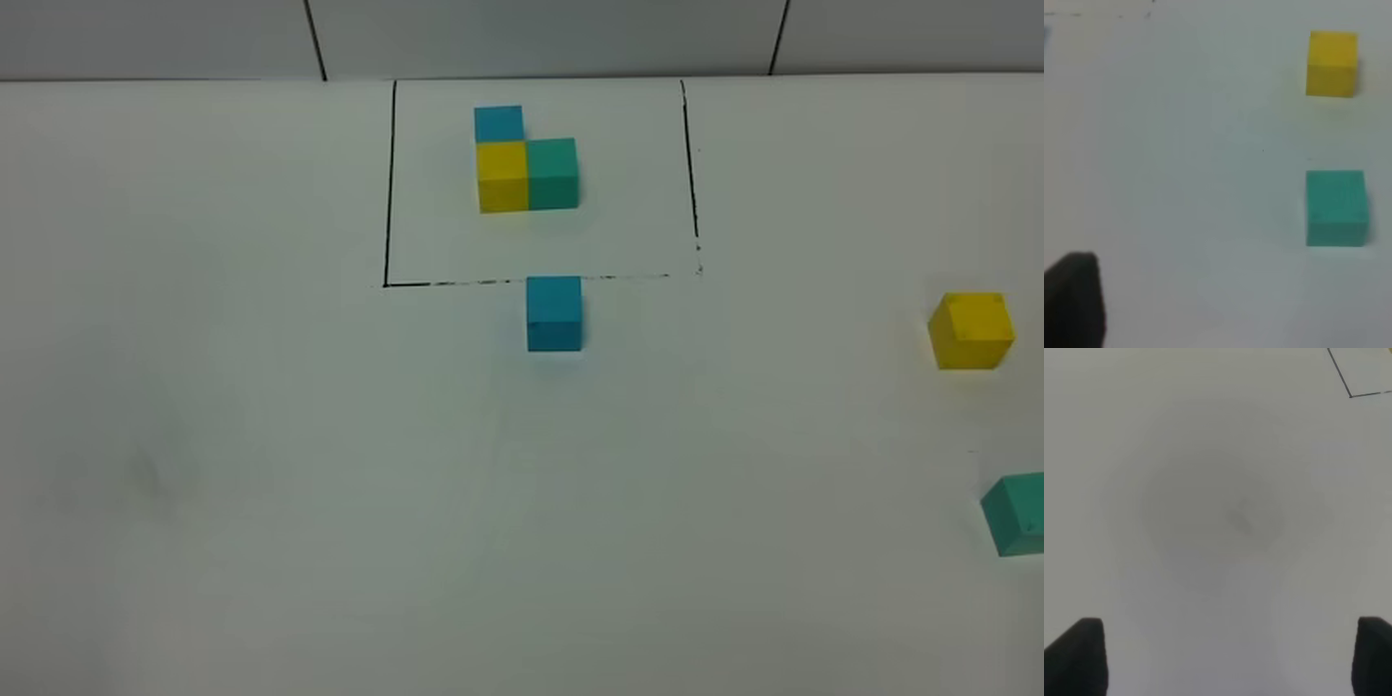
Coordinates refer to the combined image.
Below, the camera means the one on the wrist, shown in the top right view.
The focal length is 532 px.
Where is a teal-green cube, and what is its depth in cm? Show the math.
Position in the image: (1335, 206)
Edges: (1337, 171), (1337, 246)
Size in the image = 246 - 171 = 75 px
Physical size ~ 5.3 cm
Depth = focal length * physical size / size in the image = 532 * 5.3 / 75 = 37.6 cm
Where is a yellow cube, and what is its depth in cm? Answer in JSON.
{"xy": [1332, 64], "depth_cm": 43.8}
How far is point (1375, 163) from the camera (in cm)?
42.0
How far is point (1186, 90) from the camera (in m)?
0.478
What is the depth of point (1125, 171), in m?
0.427
